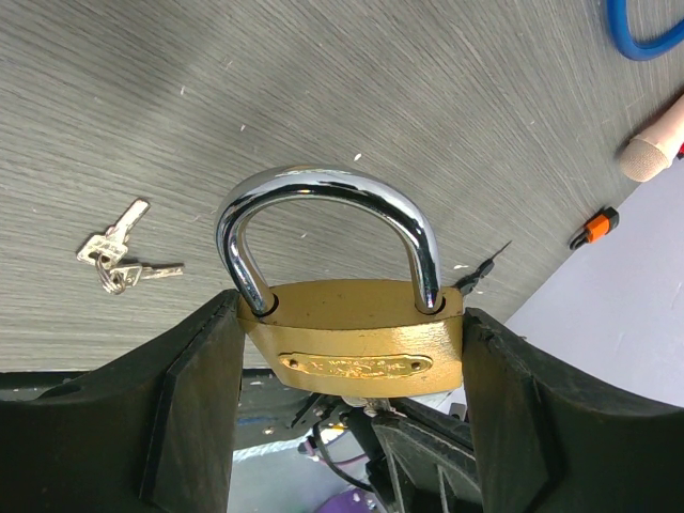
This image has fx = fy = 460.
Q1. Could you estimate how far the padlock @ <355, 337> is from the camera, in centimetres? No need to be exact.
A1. 13 cm

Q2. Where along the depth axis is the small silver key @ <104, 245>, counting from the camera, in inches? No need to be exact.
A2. 9 in

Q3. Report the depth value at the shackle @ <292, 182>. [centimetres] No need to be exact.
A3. 10 cm

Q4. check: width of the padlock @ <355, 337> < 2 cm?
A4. no

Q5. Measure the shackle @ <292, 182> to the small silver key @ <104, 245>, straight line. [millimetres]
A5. 159 mm

